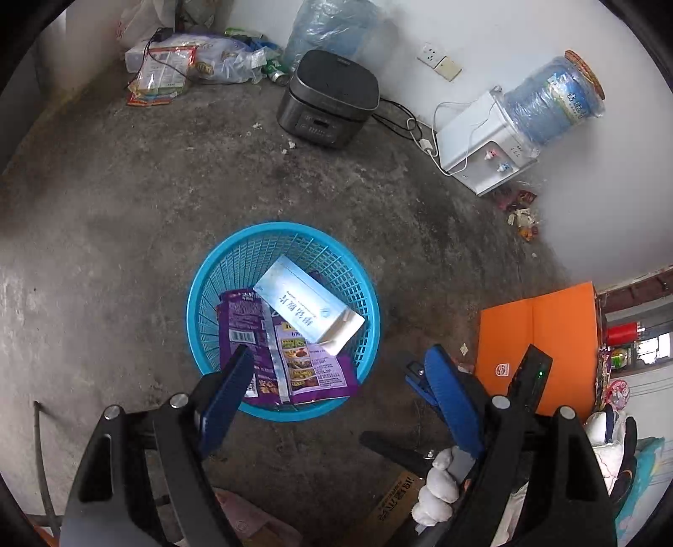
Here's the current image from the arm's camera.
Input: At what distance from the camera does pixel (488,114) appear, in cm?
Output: Depth: 68.4cm.
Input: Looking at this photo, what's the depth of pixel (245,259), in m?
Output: It's 0.350m away.
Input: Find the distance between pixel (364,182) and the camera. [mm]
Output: It's about 712mm away.
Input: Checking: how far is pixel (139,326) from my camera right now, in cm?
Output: Depth: 39.0cm.
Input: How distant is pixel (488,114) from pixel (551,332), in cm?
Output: Approximately 77.8cm.
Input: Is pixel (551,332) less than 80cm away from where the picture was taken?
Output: yes
